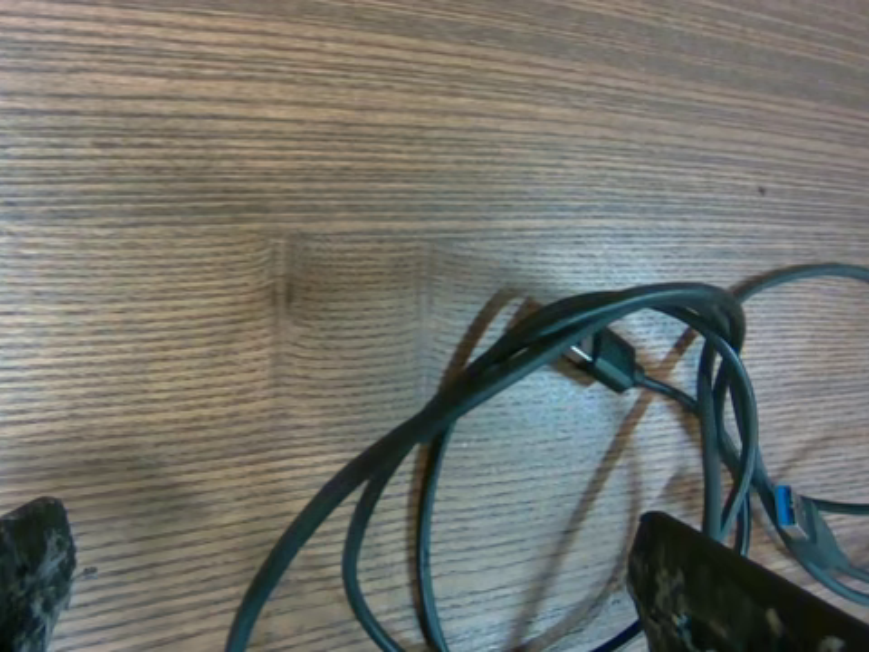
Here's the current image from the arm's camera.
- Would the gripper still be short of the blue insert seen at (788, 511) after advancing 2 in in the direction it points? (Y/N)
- Y
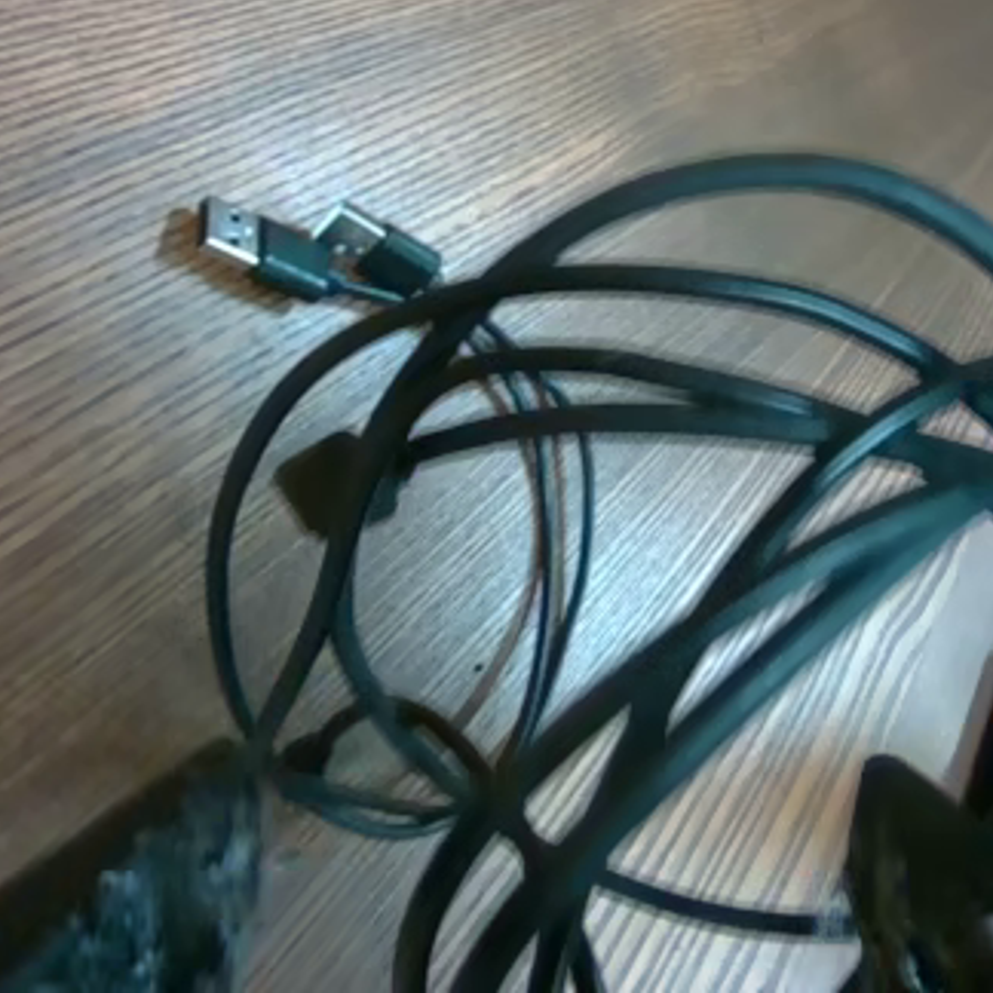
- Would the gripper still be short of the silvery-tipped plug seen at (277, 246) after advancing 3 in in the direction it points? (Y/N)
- Y
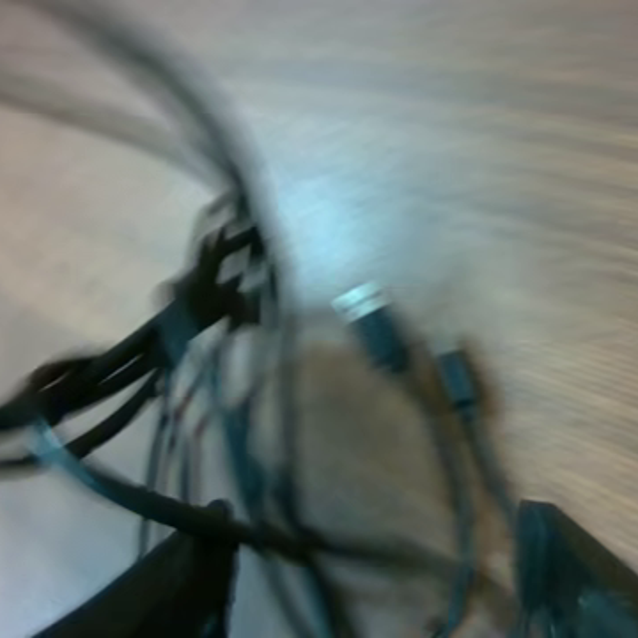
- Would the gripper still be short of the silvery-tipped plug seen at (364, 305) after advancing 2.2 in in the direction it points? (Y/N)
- Y
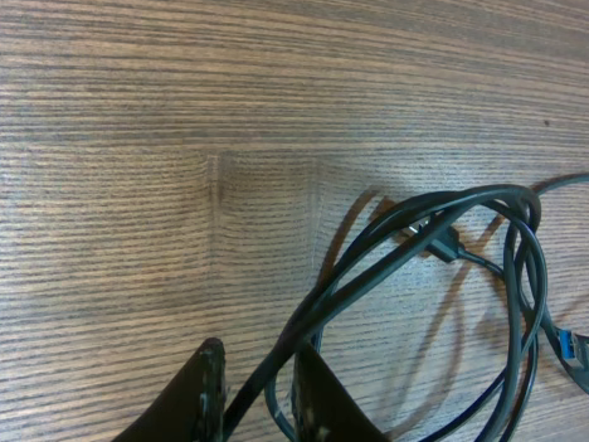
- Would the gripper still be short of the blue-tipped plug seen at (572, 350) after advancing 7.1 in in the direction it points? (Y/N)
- N
